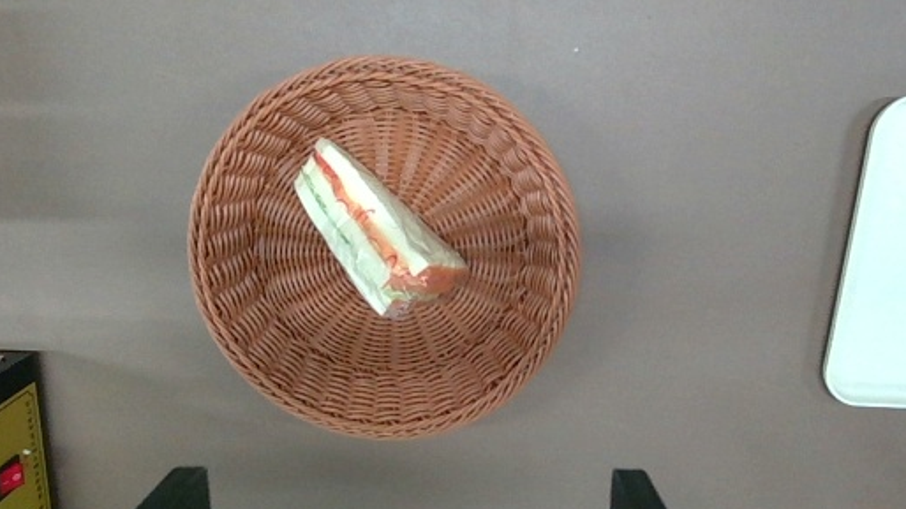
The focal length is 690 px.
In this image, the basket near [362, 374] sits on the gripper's left.
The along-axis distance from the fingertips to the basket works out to 397 mm.
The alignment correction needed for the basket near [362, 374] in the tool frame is 73 mm to the left and 109 mm down.
